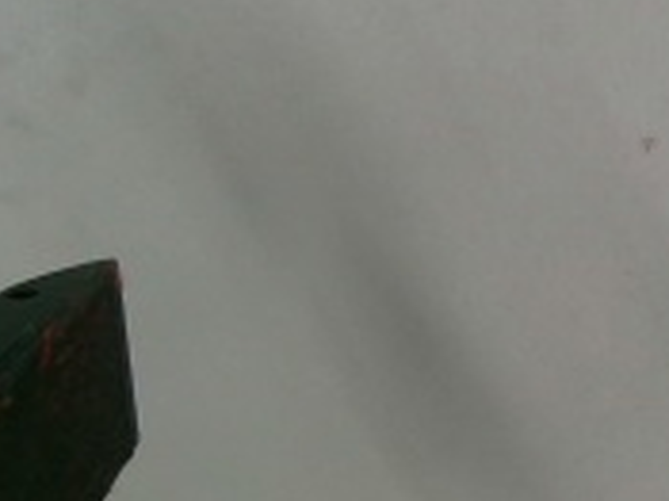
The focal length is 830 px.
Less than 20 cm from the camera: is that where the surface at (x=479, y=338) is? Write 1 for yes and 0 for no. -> 1
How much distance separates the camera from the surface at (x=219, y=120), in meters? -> The camera is 0.168 m from the surface at (x=219, y=120).
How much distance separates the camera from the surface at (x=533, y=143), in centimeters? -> The depth is 16.0 cm.
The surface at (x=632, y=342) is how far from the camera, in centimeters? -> That's 16.3 cm.
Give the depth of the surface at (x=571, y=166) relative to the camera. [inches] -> 6.3 in, roughly.
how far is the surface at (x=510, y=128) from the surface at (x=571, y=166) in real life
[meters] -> Around 0.014 m.
